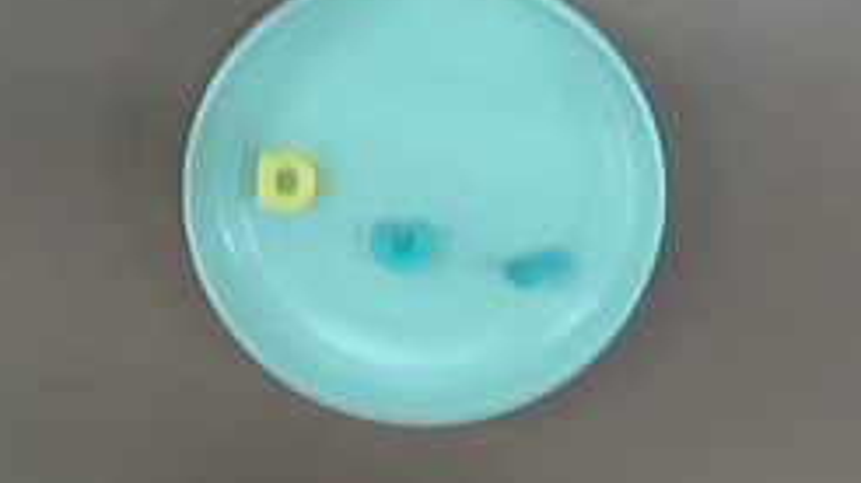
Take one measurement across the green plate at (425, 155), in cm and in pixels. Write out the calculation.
Real size ~ 19.5 cm
Edge pixels: (187, 192), (663, 192)
Apparent size = 663 - 187 = 476 px
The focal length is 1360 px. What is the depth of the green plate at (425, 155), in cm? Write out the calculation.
Depth = focal length * real size / apparent size = 1360 * 19.5 / 476 = 55.7 cm
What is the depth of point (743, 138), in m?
0.579
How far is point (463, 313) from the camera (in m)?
0.590
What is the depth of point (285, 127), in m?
0.568
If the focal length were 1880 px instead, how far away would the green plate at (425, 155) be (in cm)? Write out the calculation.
Depth = focal length * real size / apparent size = 1880 * 19.5 / 476 = 77.0 cm
